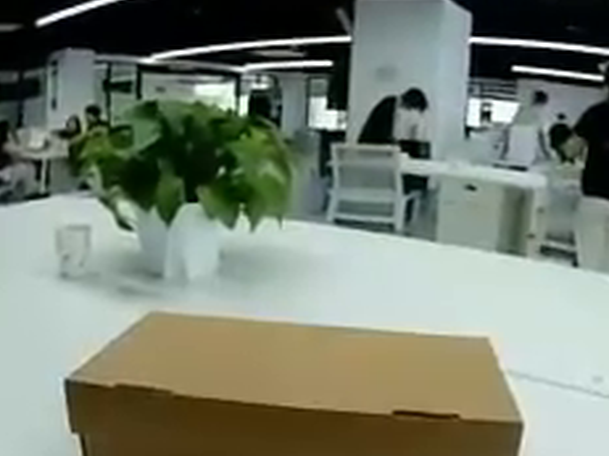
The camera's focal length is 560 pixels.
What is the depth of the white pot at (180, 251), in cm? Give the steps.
Real span ≈ 14.1 cm
Edge pixels: (140, 251), (221, 236)
Span in the image = √((221 - 140)² + (251 - 236)²) = 82 px
Depth = focal length · real span / span in the image = 560 · 14.1 / 82 = 96.3 cm
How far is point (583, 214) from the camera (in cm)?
279.6
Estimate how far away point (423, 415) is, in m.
0.33
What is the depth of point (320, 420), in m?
0.33
